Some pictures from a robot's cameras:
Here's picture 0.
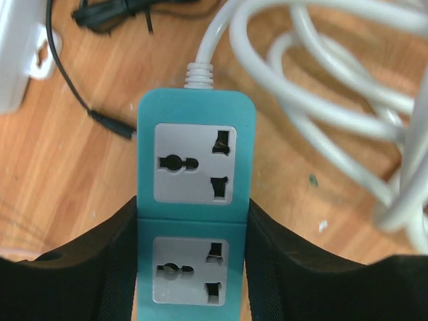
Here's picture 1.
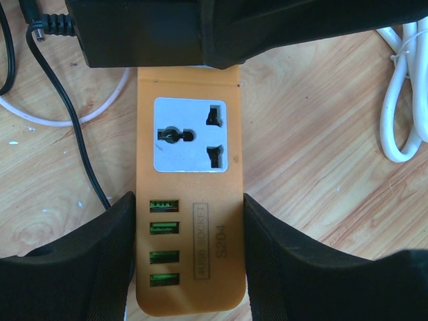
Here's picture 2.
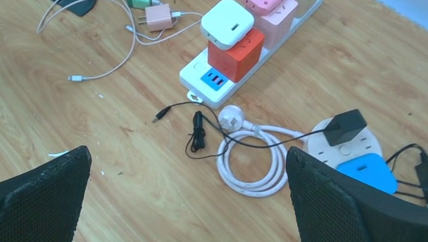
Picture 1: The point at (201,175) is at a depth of 129 millimeters.
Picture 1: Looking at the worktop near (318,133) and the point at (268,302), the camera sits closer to the point at (268,302).
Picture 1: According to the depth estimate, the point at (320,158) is 185 millimeters from the camera.
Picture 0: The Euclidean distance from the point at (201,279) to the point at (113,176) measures 79 millimeters.
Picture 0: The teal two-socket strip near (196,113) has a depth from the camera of 110 millimeters.
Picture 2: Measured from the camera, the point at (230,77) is 488 millimeters away.
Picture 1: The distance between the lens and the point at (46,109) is 144 millimeters.
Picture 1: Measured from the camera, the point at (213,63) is 120 millimeters away.
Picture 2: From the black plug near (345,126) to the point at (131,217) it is 298 millimeters.
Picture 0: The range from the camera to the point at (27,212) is 173 millimeters.
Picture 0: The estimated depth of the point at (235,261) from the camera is 120 millimeters.
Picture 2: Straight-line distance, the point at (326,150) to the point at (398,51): 256 millimeters.
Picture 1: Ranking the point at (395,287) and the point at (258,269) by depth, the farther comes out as the point at (258,269).
